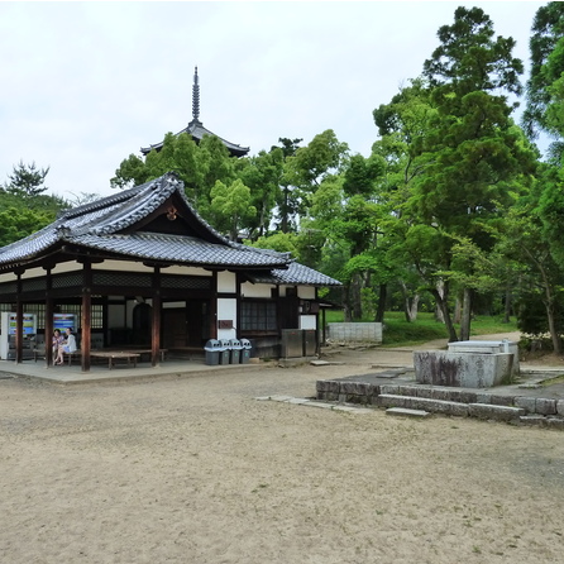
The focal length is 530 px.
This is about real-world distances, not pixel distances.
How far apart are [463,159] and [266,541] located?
18.5 m

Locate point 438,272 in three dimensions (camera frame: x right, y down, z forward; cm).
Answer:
(588, -36, 1998)

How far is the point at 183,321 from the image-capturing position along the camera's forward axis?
17.6 metres

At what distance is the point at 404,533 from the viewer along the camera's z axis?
3879 millimetres

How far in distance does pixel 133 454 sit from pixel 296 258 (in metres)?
21.0

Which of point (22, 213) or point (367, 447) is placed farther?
point (22, 213)

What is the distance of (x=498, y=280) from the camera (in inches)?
697

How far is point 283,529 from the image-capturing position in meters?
3.94

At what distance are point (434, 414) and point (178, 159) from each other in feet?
82.4

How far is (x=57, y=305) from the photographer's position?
58.7ft

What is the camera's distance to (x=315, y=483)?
5.05 metres

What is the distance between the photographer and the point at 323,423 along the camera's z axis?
793cm

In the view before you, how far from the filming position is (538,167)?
1897 centimetres

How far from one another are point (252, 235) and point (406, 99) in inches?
502

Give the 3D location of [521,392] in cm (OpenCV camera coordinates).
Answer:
(376, 174, 834)

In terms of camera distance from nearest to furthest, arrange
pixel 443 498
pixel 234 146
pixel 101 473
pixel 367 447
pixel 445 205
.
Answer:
pixel 443 498 → pixel 101 473 → pixel 367 447 → pixel 445 205 → pixel 234 146

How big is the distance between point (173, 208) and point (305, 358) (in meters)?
6.92

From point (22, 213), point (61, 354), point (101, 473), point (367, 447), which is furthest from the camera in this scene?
point (22, 213)

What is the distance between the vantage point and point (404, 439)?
22.3ft

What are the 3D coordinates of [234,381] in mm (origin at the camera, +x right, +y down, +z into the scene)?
(-1191, 2490, 13235)

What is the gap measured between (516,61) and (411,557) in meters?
21.9

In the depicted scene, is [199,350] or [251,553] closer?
[251,553]

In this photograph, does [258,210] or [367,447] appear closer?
[367,447]
